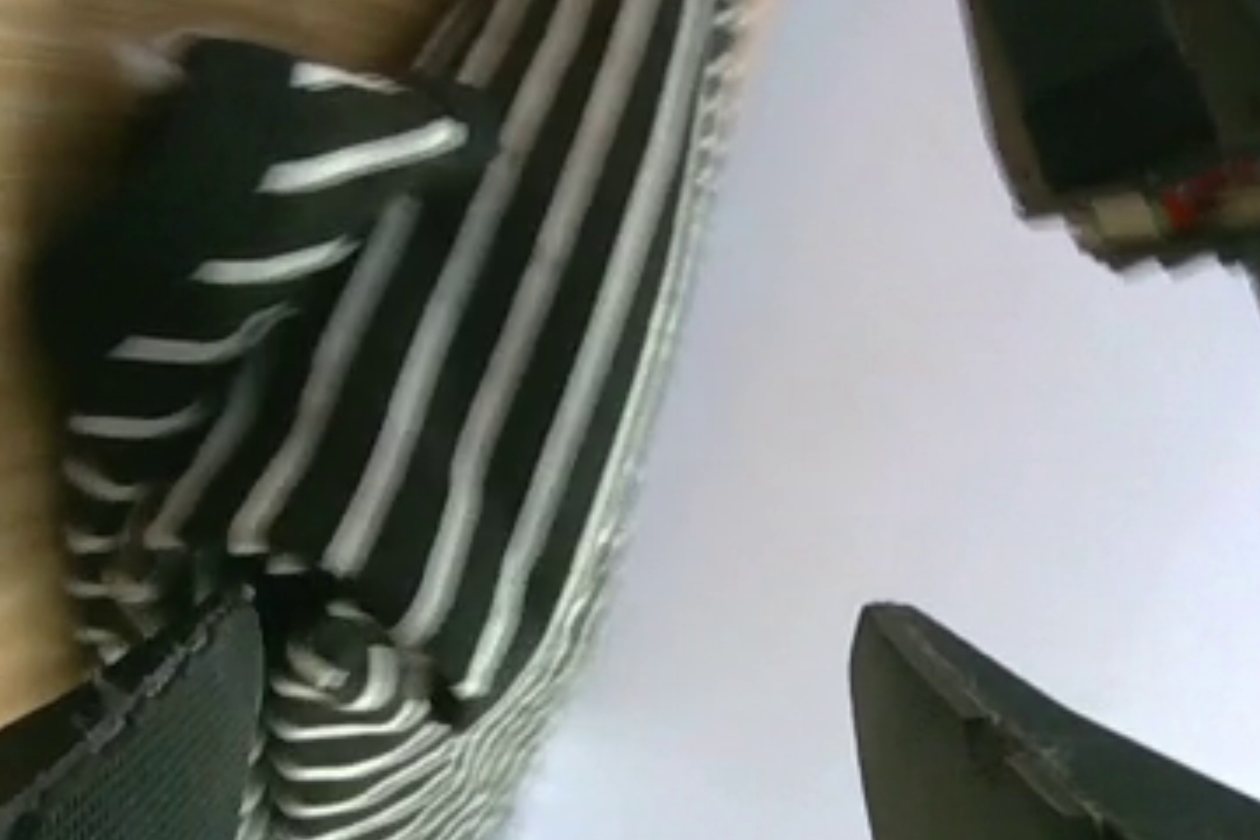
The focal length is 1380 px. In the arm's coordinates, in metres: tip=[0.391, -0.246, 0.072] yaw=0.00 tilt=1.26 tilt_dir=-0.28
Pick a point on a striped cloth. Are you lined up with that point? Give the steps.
Striped cloth: pixel (362, 309)
Spot straight below the gripper: (484, 581)
Error right in the picture ≈ 0.024 m, after correcting for the viewing angle (in raw pixels, the point is left of the landing spot)
Error up in the picture ≈ 0.009 m
Picture right, in the arm's axes = (cos(yaw), sin(yaw)) = (cos(0.00), sin(0.00)) = (1.000, 0.000)
Picture up, in the arm's axes = (-sin(yaw), cos(yaw)) = (0.000, 1.000)
Move = error right · picture right + error up · picture up = 0.024 · (1.000, 0.000) + 0.009 · (0.000, 1.000) = (0.024, 0.009) m
Target = tip + move = (0.391, -0.246) + (0.024, 0.009) = (0.415, -0.237) m
Length of the move = √(0.024² + 0.009²) = 0.026 m
Lined up (within 0.02 m)? 0.026 ≥ 0.02, so no
